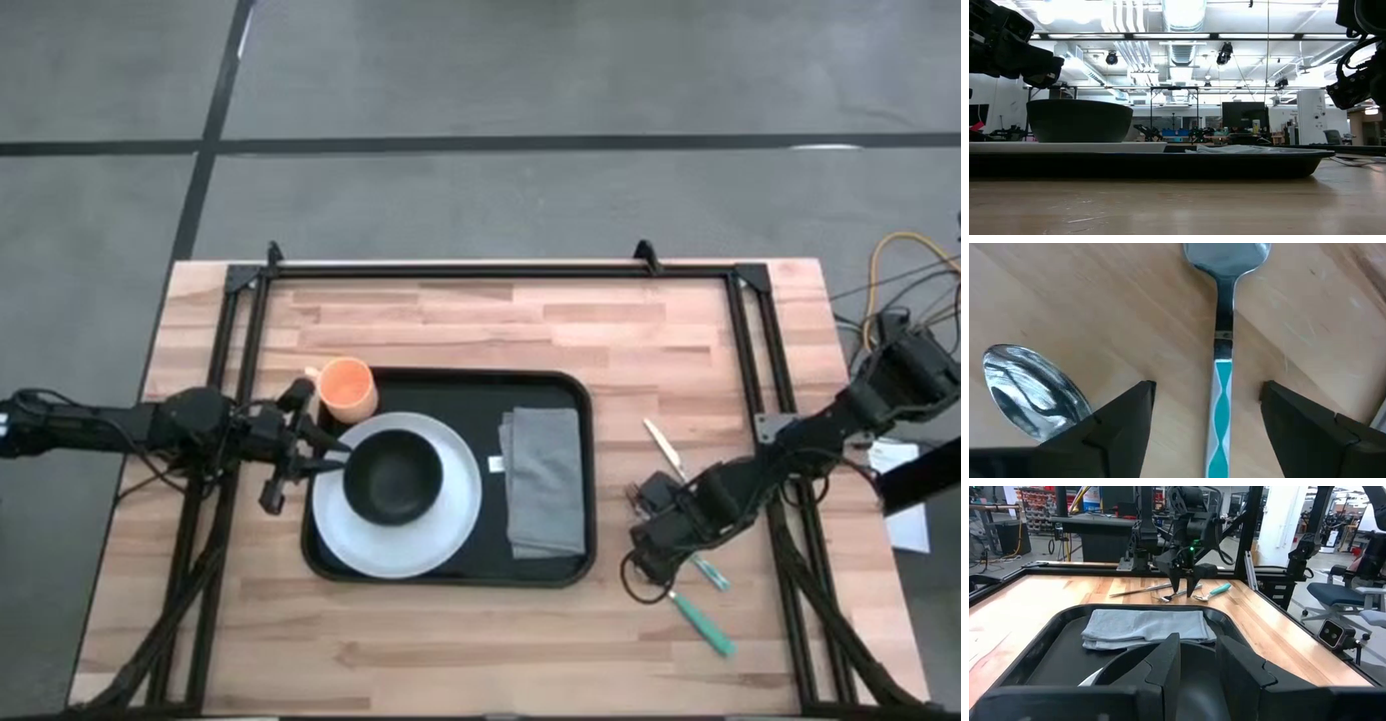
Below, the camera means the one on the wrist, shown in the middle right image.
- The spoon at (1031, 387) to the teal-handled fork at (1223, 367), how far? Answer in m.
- ~0.078m
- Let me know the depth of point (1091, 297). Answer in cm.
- ~9.4cm
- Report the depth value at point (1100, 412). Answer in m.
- ~0.078m
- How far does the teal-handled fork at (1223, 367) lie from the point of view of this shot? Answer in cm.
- ~10.0cm
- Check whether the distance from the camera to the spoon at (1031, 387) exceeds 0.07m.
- yes
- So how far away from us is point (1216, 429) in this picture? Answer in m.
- ~0.111m
